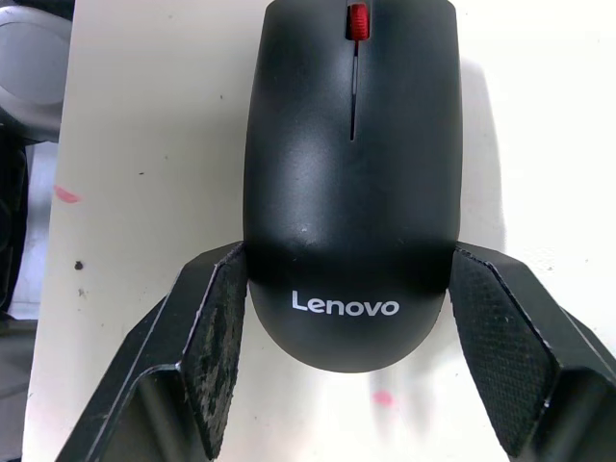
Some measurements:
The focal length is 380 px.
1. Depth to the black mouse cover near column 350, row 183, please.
The camera is 0.092 metres from the black mouse cover near column 350, row 183.
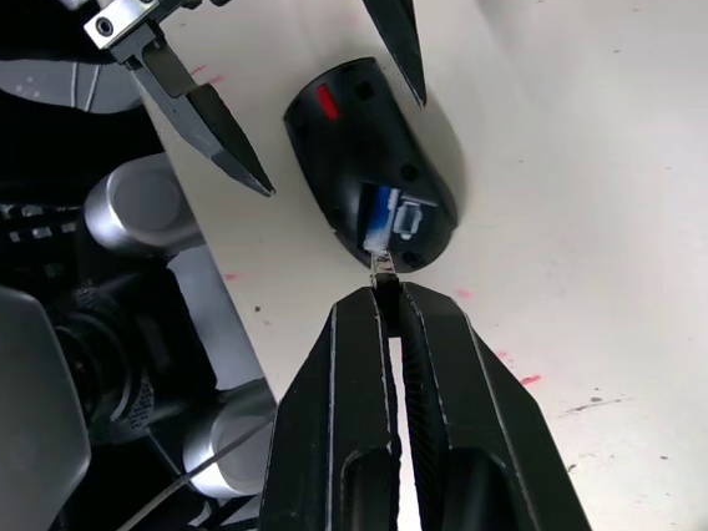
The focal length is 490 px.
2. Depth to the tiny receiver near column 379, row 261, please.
The camera is 0.108 metres from the tiny receiver near column 379, row 261.
